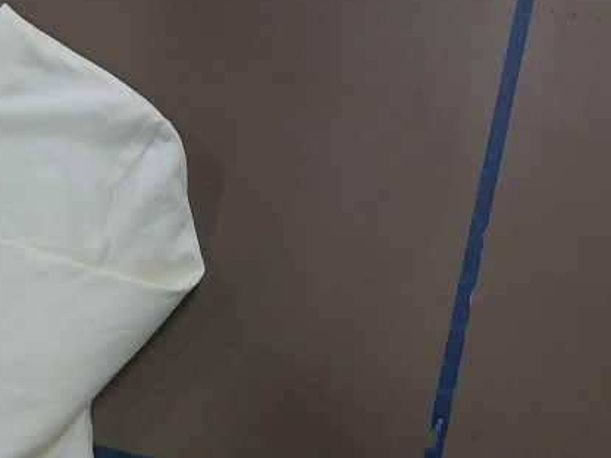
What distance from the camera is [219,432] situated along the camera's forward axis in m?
0.41

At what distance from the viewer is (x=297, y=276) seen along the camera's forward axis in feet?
1.35

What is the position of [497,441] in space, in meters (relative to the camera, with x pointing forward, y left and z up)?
(0.395, -0.110, -0.122)

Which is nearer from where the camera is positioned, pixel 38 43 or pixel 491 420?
pixel 491 420

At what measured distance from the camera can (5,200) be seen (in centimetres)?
42.6

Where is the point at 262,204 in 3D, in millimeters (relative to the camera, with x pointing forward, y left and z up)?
(416, 26, 15)

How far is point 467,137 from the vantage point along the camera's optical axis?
1.350 ft

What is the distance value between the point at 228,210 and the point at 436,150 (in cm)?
13.3

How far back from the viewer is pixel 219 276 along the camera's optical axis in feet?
1.36

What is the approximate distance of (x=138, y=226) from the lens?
41.0 cm

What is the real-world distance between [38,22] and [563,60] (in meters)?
0.33

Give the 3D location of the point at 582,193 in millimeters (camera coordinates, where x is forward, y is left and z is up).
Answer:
(405, -168, 22)

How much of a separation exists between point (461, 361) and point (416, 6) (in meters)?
0.22

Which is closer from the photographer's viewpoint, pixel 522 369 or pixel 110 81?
pixel 522 369

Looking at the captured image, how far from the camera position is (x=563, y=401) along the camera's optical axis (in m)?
0.39

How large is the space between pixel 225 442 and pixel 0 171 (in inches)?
8.48

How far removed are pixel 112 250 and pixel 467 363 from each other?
21.8 centimetres

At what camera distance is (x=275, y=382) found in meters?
0.41

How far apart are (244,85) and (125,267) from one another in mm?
132

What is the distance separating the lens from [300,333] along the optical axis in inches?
16.02
